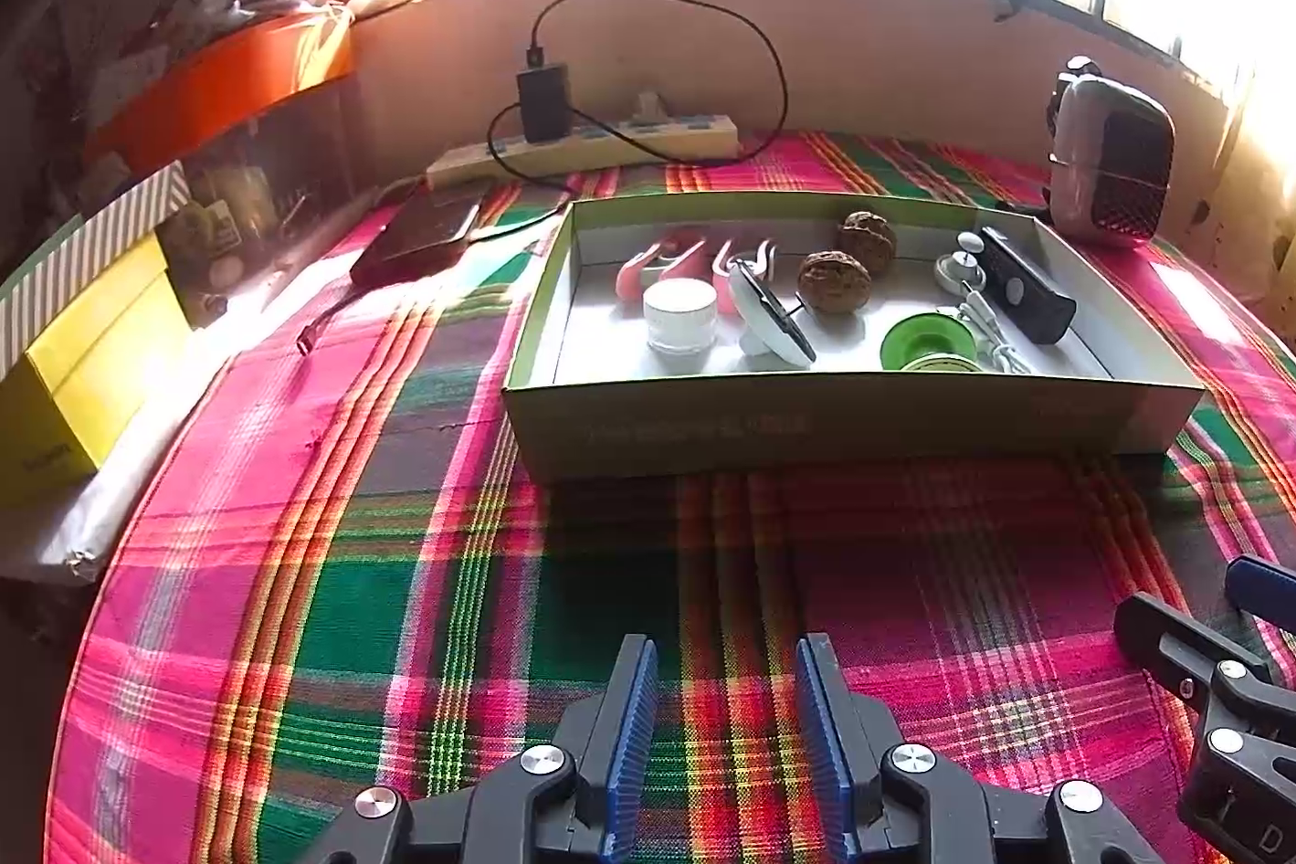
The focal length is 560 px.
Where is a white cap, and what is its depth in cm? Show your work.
Pixel: (680, 307)
Edges: (644, 316), (716, 316)
Apparent size = 716 − 644 = 72 px
Actual size ≈ 2.6 cm
Depth = focal length × actual size ÷ apparent size = 560 × 2.6 ÷ 72 = 20.2 cm
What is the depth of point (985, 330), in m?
0.204
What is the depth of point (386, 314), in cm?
23.5
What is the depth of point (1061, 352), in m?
0.214
